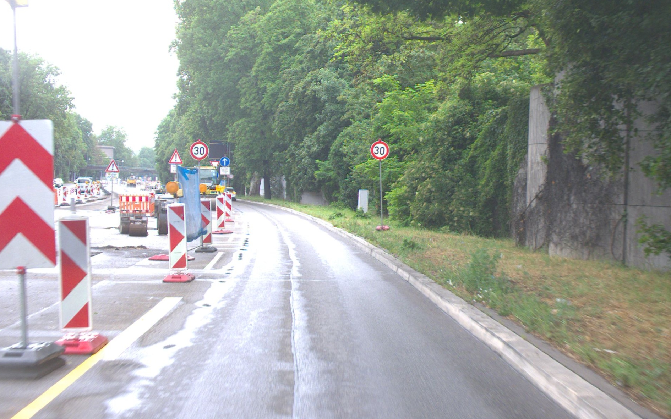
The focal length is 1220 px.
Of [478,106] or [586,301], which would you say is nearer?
[586,301]

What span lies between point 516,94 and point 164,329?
30.9 meters

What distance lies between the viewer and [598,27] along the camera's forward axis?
1997 centimetres

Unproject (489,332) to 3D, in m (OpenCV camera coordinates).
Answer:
(1.57, 1.24, 12.41)

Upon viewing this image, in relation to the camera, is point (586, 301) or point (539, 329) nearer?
point (539, 329)

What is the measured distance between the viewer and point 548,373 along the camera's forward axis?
9492 mm

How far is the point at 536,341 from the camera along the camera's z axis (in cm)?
1128

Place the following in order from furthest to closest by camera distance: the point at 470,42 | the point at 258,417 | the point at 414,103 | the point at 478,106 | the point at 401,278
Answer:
the point at 414,103 → the point at 478,106 → the point at 470,42 → the point at 401,278 → the point at 258,417

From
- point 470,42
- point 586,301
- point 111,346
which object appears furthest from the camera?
point 470,42

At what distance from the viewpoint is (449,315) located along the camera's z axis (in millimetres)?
15113

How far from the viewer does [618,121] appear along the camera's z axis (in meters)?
20.4

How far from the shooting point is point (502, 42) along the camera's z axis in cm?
3865

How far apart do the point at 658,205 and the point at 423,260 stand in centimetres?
488

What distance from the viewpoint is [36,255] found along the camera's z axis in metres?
9.85

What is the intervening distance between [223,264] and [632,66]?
9.08 meters

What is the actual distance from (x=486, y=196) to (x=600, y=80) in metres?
20.2

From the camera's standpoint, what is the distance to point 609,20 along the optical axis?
18.2 m

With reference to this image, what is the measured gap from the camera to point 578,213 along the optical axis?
2589 centimetres

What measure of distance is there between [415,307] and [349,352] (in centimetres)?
473

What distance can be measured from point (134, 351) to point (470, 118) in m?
32.1

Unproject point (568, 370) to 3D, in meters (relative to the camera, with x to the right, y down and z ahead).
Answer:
(1.85, 1.26, 9.64)

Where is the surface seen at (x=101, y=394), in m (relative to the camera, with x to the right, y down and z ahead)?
(-1.80, 1.41, 9.34)

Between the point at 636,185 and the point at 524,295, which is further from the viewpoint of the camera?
the point at 636,185
